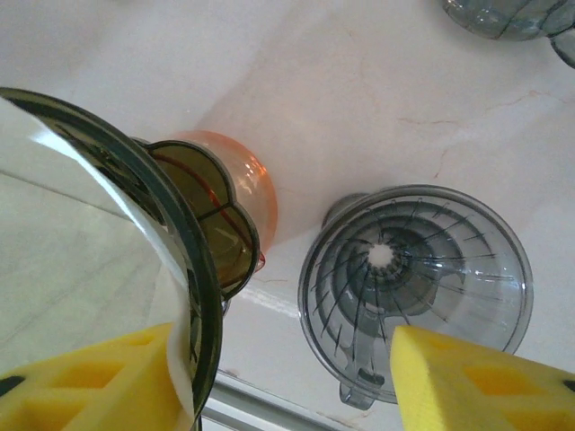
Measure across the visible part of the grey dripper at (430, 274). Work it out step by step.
Actual size ≈ 10.6 cm
Opposite edges: (302, 328), (517, 238)
Size in pixels = √((517 − 302)² + (328 − 238)²) = 233 px
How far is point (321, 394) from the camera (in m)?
0.263
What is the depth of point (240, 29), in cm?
22.9
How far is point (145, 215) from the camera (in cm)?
8.4
